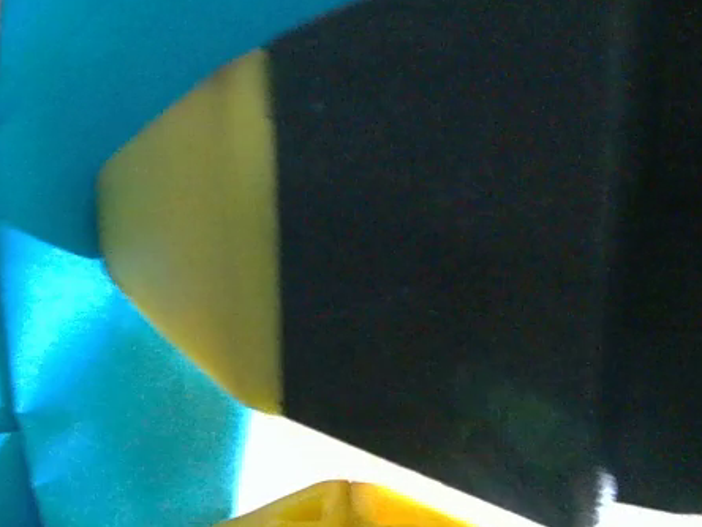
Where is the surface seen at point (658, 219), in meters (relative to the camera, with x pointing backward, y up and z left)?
(-0.056, 0.004, -0.028)

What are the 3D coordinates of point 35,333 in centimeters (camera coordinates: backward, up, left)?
(-7.9, -0.9, 4.1)

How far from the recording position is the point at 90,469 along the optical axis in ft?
0.276

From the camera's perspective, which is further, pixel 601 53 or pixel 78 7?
pixel 78 7

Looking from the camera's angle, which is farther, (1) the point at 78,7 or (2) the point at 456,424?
(1) the point at 78,7

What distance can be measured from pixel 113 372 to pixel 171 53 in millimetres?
48

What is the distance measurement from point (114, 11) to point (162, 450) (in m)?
0.063

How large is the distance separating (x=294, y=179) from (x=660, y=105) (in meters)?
0.032

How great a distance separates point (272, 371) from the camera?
0.061m

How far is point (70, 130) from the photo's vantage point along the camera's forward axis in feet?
0.271

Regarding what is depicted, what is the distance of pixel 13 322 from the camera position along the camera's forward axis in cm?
7.8

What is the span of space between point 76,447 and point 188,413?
0.056 ft

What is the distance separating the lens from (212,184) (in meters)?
0.060

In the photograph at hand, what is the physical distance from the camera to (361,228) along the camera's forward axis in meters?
0.056

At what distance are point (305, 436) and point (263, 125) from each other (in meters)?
0.067

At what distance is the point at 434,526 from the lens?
0.075 m

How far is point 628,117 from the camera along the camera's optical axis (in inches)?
2.00

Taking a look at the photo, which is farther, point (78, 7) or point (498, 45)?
point (78, 7)

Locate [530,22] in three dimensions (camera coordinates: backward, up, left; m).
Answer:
(-0.050, 0.019, -0.014)

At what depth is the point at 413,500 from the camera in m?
0.082

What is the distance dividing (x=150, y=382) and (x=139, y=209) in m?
0.030
